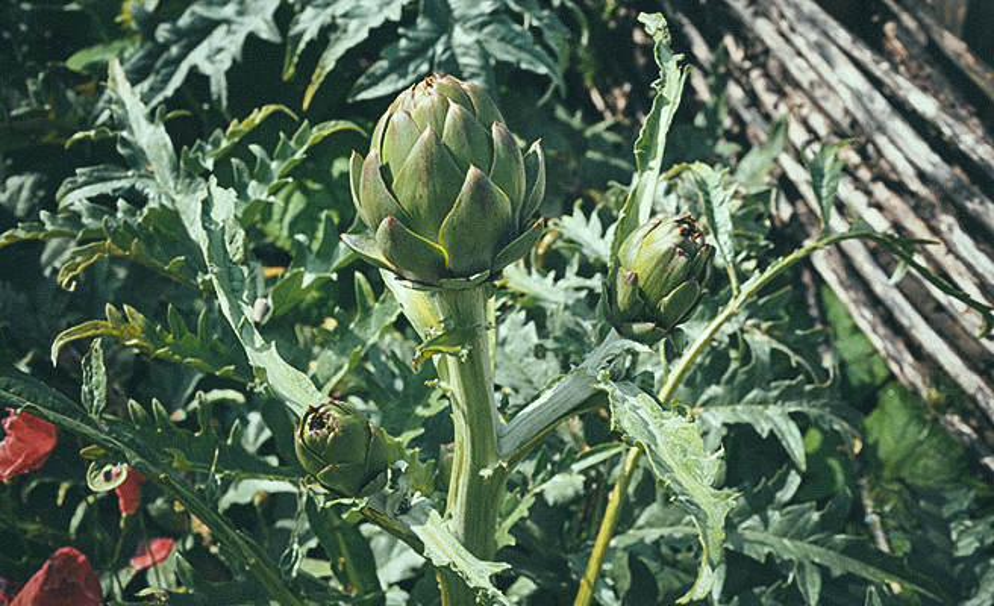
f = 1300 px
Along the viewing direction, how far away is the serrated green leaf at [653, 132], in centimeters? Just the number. 69.0
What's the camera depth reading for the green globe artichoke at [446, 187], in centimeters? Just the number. 58.2
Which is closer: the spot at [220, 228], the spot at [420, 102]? spot at [420, 102]
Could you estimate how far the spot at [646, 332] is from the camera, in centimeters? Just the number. 63.7
